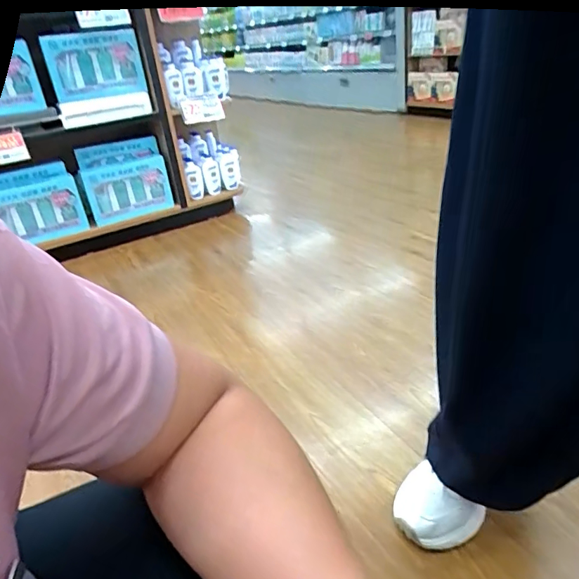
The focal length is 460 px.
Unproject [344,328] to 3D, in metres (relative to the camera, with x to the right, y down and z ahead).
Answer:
(0.132, 0.093, 1.104)

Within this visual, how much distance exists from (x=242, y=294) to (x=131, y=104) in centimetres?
89.7

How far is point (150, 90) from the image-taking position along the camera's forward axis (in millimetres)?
1663

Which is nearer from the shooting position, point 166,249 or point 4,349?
point 4,349

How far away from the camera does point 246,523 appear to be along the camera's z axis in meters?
0.250

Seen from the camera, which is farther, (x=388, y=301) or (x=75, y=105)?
(x=75, y=105)

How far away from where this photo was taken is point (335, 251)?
150.4 centimetres

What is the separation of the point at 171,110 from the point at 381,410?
4.565ft

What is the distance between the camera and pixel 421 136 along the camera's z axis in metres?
2.549

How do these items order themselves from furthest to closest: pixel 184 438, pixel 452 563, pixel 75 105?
pixel 75 105
pixel 452 563
pixel 184 438

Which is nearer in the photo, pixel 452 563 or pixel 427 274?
pixel 452 563

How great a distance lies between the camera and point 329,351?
1041 mm

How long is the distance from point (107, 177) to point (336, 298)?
3.278 ft

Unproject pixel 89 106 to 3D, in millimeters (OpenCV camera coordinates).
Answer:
(-698, -639, 1617)

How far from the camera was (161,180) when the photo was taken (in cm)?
178.4

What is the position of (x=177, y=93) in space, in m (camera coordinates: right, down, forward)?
(-0.420, -0.737, 1.736)

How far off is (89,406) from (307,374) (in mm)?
785

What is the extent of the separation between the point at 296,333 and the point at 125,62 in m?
1.167

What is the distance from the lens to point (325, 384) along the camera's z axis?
3.120ft

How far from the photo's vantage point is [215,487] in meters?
0.265

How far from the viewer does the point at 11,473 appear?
207 mm

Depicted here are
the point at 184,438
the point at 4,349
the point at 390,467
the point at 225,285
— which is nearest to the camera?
the point at 4,349

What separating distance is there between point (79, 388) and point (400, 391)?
0.748 metres
